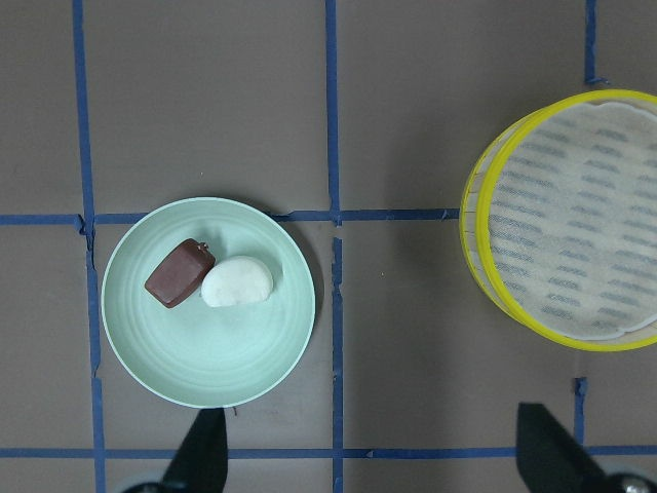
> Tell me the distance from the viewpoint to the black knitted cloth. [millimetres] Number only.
black knitted cloth not found
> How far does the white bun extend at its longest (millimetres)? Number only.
63
